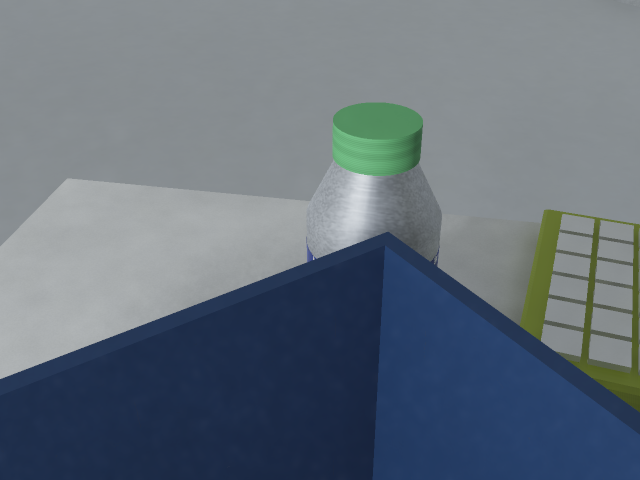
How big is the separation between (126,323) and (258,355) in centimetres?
18.7

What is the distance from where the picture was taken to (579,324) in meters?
0.318

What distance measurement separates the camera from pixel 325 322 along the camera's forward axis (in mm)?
184

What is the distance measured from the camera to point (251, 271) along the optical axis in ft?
1.248

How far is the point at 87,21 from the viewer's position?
2998mm

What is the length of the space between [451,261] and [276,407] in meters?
0.216

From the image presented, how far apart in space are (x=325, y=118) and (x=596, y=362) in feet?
6.417

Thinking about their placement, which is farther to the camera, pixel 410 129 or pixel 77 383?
pixel 410 129

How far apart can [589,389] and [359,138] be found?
0.400 ft

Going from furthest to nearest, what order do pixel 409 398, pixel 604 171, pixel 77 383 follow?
pixel 604 171, pixel 409 398, pixel 77 383

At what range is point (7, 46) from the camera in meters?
2.751

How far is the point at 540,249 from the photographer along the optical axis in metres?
0.371

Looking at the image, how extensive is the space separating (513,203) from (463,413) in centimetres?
168.2

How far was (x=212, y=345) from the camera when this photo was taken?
0.544 ft

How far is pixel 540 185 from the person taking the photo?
1.872m

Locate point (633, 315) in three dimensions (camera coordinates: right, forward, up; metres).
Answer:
(0.136, 0.328, -0.033)

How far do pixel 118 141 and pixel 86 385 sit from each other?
2.024 m

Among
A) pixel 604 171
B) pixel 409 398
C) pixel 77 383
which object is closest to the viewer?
pixel 77 383

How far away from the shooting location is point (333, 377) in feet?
0.641

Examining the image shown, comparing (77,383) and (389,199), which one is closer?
(77,383)

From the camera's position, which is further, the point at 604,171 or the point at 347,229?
the point at 604,171

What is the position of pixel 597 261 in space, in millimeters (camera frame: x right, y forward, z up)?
(131, 357, -10)

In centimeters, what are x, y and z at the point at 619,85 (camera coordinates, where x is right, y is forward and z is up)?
(95.6, 242.0, 49.3)
